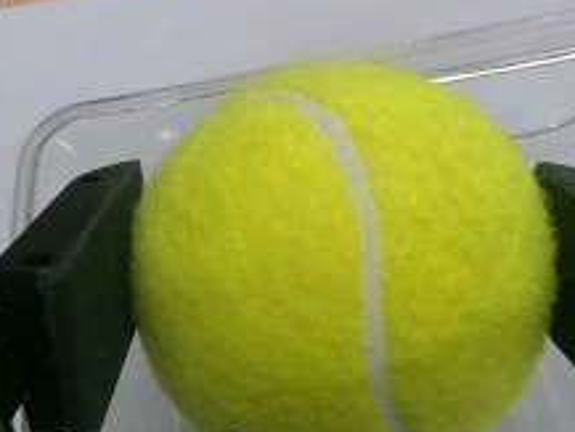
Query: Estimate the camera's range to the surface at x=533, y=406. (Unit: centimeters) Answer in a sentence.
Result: The image puts the surface at x=533, y=406 at a depth of 14.7 cm.
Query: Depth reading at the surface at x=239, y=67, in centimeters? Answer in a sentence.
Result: From the look of it, the surface at x=239, y=67 is 20.6 cm from the camera.
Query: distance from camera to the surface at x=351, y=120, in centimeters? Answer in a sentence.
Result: The image puts the surface at x=351, y=120 at a depth of 8.2 cm.
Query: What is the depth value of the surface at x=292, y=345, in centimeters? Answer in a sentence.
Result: The depth of the surface at x=292, y=345 is 7.7 cm.
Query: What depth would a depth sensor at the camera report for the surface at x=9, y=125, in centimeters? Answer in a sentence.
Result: The depth of the surface at x=9, y=125 is 20.6 cm.
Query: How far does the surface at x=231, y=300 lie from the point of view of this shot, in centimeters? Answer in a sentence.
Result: The distance between the lens and the surface at x=231, y=300 is 7.9 cm.
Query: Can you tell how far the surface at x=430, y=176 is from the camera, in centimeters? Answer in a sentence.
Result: The estimated depth of the surface at x=430, y=176 from the camera is 7.9 cm.
